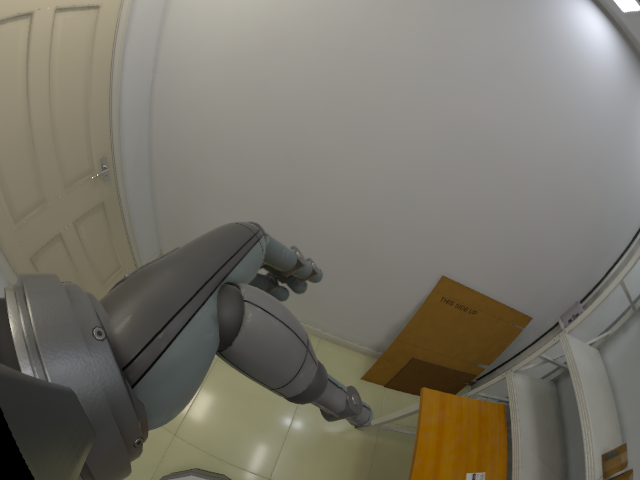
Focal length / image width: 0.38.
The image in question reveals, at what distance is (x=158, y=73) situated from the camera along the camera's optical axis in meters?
0.918

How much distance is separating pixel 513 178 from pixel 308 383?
44.99 inches

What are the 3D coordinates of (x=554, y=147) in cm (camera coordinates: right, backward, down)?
(100.5, -65.2, -39.7)

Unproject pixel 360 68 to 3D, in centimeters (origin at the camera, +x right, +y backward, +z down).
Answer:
(15.3, -76.0, -64.7)

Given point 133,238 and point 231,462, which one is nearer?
point 231,462

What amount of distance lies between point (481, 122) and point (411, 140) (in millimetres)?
306

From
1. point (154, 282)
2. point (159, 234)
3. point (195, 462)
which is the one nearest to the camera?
point (154, 282)

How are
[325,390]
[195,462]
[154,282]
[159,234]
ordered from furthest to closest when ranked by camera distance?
[159,234]
[195,462]
[325,390]
[154,282]

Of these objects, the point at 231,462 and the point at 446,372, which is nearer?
the point at 231,462

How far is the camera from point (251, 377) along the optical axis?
0.087 m

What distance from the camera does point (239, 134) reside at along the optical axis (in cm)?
104.1

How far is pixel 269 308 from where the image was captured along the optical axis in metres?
0.089

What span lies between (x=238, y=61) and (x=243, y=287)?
3.745ft

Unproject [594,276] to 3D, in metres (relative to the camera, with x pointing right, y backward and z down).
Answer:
(1.765, -0.841, 0.235)

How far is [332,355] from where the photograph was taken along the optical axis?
169.0 cm

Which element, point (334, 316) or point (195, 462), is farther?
point (334, 316)

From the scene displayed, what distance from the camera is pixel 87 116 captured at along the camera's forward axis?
2.210 ft

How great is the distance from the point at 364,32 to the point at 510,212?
98.2 cm

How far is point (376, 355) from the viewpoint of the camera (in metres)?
1.729

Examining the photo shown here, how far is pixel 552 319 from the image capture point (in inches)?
43.73

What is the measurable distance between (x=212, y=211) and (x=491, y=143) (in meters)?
1.472

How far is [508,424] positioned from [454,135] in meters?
1.648

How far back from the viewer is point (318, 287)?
146.9cm
